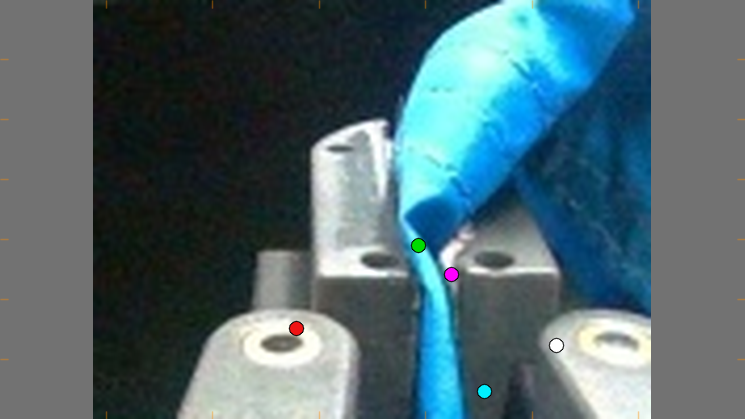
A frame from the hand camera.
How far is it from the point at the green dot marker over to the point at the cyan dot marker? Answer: 15 millimetres
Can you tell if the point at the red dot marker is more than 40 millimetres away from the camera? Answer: yes
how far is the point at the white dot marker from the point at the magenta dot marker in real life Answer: 13 millimetres
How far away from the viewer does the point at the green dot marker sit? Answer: 86 millimetres
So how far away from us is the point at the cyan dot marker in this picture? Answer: 84 millimetres
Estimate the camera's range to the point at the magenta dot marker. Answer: 85 millimetres
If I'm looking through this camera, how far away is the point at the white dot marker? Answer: 76 millimetres
